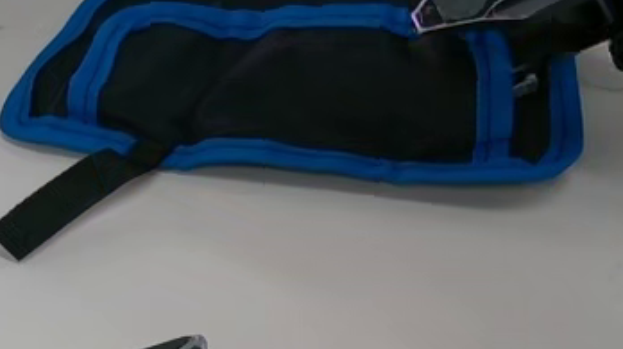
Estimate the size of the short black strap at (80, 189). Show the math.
Real size ≈ 6.3 cm
Edges: (1, 244), (150, 142)
Size in pixels = √((150 − 1)² + (244 − 142)²) = 181 px
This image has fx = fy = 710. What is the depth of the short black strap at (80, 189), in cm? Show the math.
Distance = focal length × real size / size in pixels = 710 × 6.3 / 181 = 24.7 cm
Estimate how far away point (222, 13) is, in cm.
29.2
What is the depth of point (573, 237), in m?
0.234
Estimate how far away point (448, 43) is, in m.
0.251
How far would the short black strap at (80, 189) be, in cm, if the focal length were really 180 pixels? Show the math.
Distance = focal length × real size / size in pixels = 180 × 6.3 / 181 = 6.3 cm
